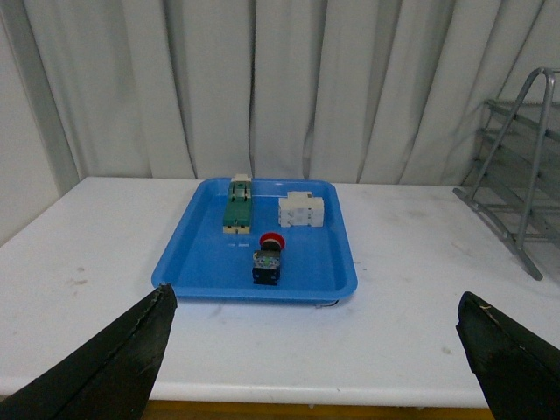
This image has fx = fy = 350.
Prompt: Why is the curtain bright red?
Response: The curtain isn't red; it is a pale grey or off-white.

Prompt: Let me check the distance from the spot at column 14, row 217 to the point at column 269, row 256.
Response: 448 mm

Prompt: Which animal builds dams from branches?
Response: Beavers build dams using branches and mud.

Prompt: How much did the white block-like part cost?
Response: I can't tell its price from the photo.

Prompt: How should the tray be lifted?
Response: Keep it level with both sides supported.

